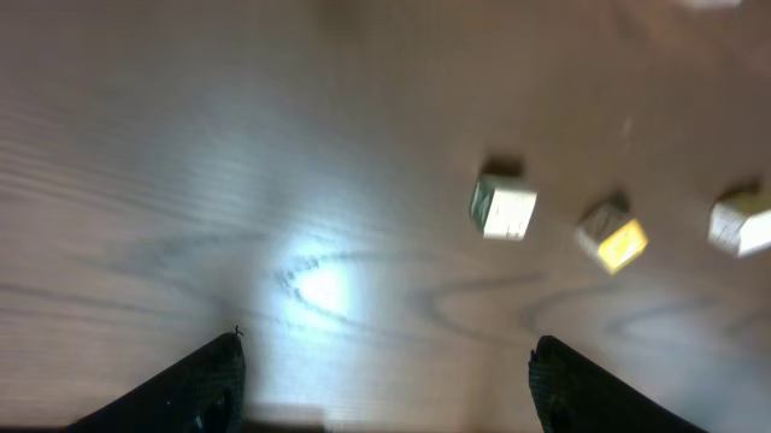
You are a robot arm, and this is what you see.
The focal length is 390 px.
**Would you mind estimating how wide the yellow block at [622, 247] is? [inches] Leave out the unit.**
1.4

